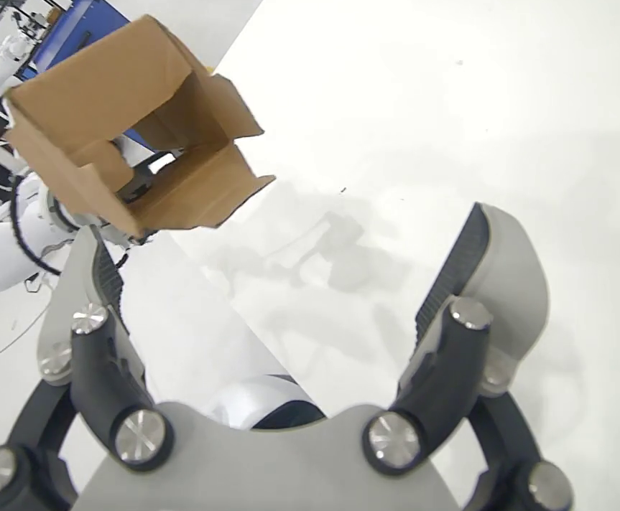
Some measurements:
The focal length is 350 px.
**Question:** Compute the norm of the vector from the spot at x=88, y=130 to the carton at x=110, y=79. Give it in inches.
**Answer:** 1.0 inches.

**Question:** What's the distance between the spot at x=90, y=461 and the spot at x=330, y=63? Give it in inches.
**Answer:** 71.8 inches.

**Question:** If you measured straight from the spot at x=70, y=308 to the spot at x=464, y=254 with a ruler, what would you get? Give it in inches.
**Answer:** 4.1 inches.

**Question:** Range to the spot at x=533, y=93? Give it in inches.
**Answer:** 14.3 inches.

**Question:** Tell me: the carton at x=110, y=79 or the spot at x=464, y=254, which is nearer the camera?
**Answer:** The spot at x=464, y=254.

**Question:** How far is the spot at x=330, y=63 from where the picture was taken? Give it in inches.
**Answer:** 20.7 inches.

